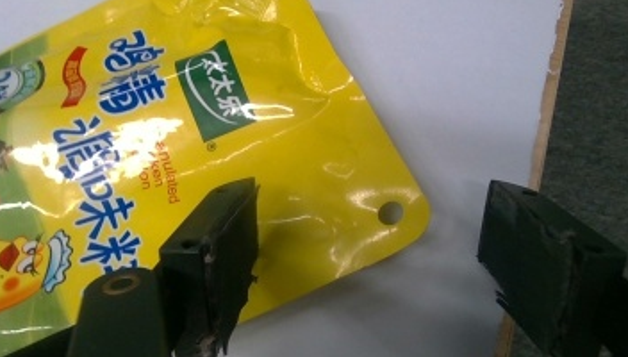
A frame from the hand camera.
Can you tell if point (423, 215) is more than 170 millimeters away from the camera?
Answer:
No
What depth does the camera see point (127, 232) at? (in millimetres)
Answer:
120
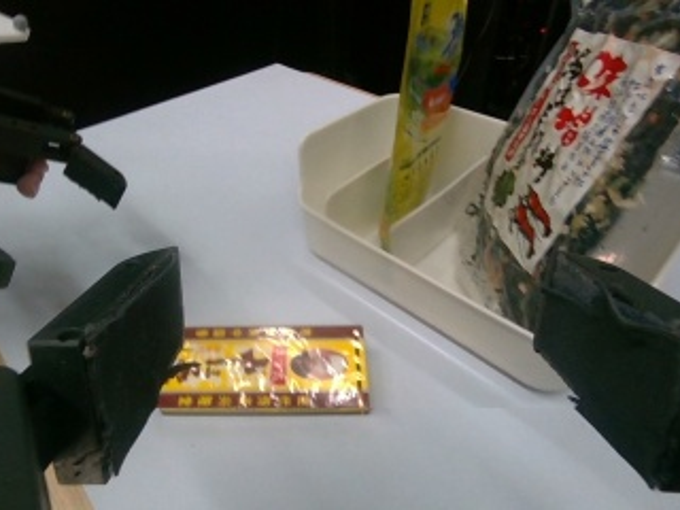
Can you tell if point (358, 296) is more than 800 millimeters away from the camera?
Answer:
No
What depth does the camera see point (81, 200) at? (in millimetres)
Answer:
434
